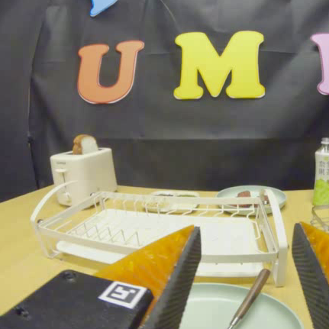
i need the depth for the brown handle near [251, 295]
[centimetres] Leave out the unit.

24

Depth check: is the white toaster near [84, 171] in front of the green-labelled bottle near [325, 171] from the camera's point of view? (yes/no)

no

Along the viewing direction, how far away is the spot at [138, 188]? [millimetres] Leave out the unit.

897

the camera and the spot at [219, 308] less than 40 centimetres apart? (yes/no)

yes

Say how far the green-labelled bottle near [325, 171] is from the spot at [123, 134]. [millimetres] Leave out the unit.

743

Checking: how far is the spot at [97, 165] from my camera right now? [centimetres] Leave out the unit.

72

